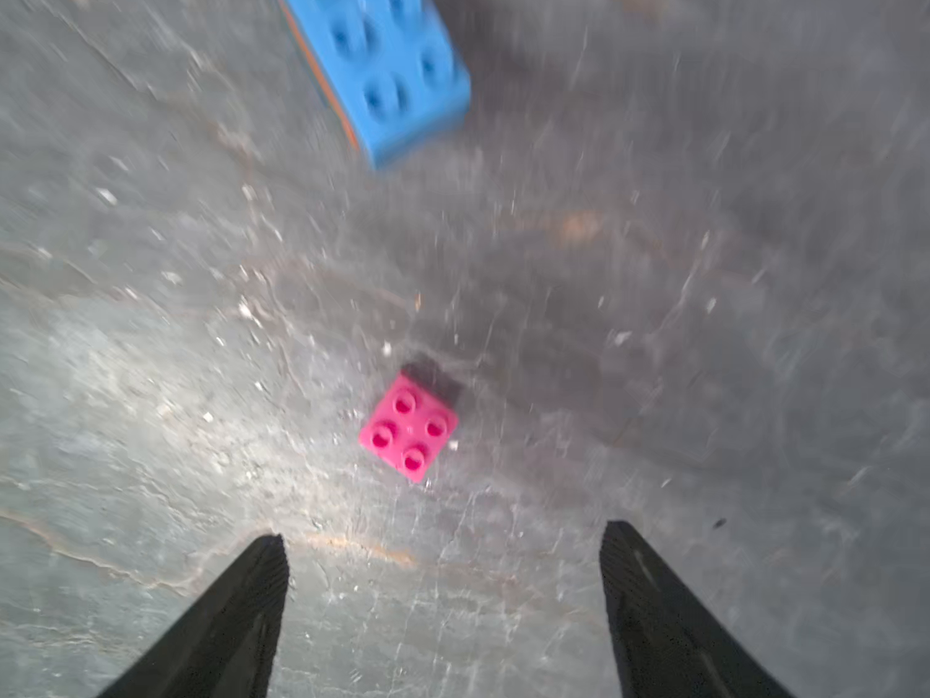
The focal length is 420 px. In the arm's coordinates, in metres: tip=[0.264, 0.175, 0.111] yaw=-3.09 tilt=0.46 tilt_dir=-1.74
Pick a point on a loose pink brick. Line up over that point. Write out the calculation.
Loose pink brick: at (408, 428)
Spot straight below the gripper: (417, 458)
Gap right in the image: about -0.003 m
Gap up in the image: about 0.011 m
Image right, in the arm's axes = (cos(yaw), sin(yaw)) = (cos(-3.09), sin(-3.09)) = (-0.999, -0.052)
Image up, in the arm's axes = (-sin(yaw), cos(yaw)) = (0.052, -0.999)
Move = gap right * image right + gap up * image up = -0.003 * (-0.999, -0.052) + 0.011 * (0.052, -0.999) = (0.004, -0.011) m
Goal = tip + move = (0.264, 0.175) + (0.004, -0.011) = (0.268, 0.164) m
Distance to move = sqrt(0.004^2 + (-0.011)^2) = 0.012 m
Already lined up (within 0.02 m)? 0.012 < 0.02, so yes
